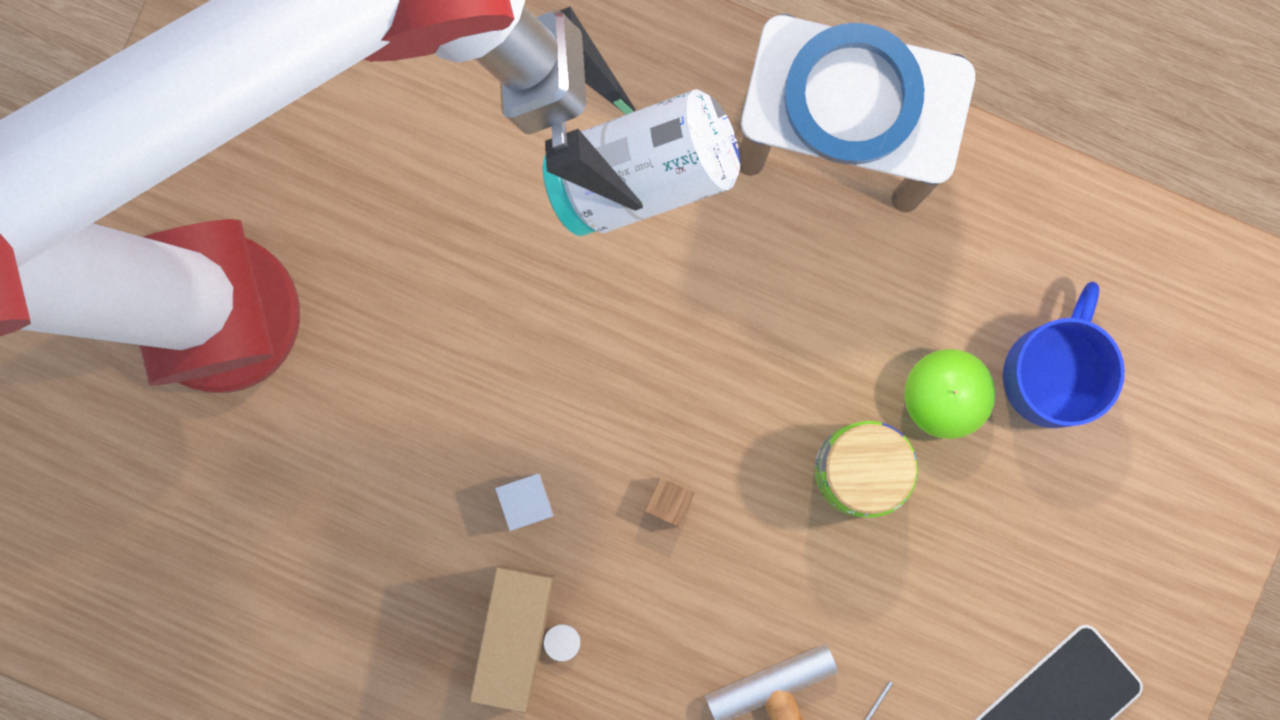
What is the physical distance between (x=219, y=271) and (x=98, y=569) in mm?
329

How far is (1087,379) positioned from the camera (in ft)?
7.39

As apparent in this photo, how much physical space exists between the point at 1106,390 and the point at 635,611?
17.11 inches

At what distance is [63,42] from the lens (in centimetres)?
304.7

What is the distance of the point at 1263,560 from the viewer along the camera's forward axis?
225.0 centimetres

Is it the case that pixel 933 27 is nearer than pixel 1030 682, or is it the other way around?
pixel 1030 682

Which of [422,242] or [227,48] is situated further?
[422,242]

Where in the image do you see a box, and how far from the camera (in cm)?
(512, 638), 215.4 cm

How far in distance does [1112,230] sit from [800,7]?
2.841 feet

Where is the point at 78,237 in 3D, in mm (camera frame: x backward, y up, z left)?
(-1697, 78, 356)

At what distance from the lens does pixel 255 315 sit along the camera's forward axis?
6.900 ft

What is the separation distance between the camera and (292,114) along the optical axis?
2.27 meters

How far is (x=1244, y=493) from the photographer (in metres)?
2.25

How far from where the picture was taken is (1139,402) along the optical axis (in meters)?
2.26

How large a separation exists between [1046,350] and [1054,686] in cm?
28.2

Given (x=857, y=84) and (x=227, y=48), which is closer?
(x=227, y=48)

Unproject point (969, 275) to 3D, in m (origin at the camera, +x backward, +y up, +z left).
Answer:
(-2.262, 0.071, -0.279)

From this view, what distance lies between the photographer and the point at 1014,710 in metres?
2.23
